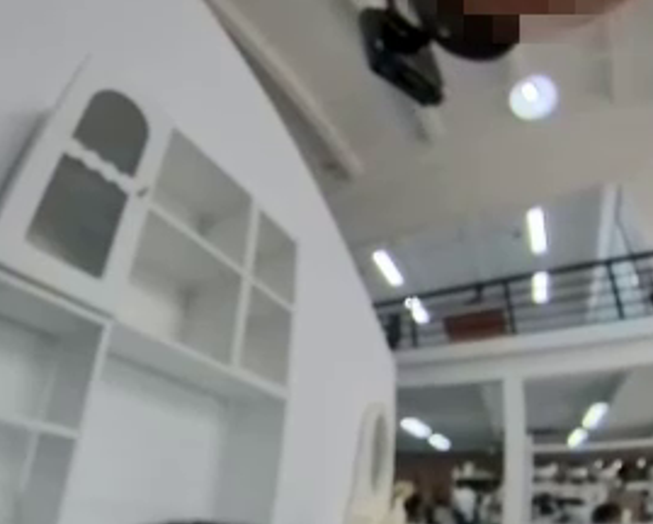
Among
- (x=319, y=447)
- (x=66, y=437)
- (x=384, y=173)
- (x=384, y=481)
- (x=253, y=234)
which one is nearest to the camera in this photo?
(x=66, y=437)

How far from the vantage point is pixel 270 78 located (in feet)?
17.333

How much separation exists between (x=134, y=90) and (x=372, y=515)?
2.395 metres

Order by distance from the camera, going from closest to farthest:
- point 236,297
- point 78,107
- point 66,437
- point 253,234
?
point 66,437 → point 78,107 → point 236,297 → point 253,234

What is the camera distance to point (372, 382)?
100.76 inches

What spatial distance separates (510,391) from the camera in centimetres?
426.2

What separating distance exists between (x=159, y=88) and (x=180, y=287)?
842mm

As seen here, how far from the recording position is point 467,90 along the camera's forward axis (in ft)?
19.481

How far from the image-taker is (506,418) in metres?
4.095

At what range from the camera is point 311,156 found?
6496 millimetres

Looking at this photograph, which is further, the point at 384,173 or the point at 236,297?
the point at 384,173

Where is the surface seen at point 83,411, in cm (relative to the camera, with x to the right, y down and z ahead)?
(-43.1, 26.8, 52.3)

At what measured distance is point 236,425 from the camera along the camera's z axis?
1.155 m

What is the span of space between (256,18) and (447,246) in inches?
176.46

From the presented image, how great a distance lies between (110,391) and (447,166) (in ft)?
21.399

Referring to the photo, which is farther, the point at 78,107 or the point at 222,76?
the point at 222,76

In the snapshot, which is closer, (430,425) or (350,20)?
(350,20)

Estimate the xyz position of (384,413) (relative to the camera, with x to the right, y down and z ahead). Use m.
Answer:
(0.458, 1.048, 2.559)

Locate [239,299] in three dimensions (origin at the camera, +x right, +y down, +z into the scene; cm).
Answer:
(-24.9, 10.6, 104.9)

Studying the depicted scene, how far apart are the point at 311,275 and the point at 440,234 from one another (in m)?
4.649

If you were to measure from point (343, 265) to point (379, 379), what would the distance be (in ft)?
2.968

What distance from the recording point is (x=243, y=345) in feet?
4.289

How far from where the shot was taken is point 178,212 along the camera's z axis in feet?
4.057
